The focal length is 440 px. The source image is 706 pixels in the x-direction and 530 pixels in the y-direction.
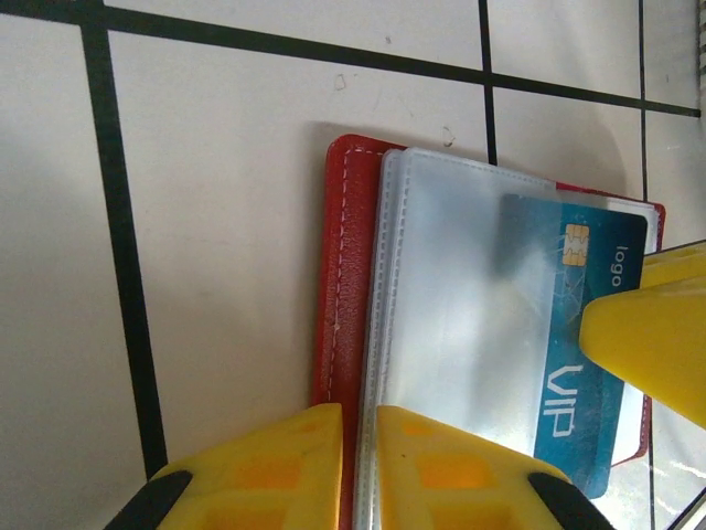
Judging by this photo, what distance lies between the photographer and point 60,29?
0.225 ft

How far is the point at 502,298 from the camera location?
10.9 centimetres

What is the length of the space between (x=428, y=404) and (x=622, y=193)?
0.132 m

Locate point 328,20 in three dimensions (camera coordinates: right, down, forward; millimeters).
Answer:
(-5, -54, 96)

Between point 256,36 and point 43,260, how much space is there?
57 millimetres

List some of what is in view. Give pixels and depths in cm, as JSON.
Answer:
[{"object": "red cover", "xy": [340, 287], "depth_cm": 9.2}]

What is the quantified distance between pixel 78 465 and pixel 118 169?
0.050m

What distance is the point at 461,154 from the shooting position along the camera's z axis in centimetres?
12.0

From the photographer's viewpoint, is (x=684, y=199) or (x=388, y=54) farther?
(x=684, y=199)

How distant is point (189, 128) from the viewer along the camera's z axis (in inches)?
3.15

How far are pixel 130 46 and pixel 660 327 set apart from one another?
12.2cm

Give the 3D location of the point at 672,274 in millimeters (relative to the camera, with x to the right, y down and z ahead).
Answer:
(94, 2, 127)

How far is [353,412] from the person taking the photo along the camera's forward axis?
0.313 feet

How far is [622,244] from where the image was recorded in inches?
4.89

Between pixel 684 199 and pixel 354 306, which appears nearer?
pixel 354 306

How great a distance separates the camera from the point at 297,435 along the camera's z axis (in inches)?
3.00

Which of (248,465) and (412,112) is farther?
(412,112)

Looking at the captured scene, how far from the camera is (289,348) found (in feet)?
0.306
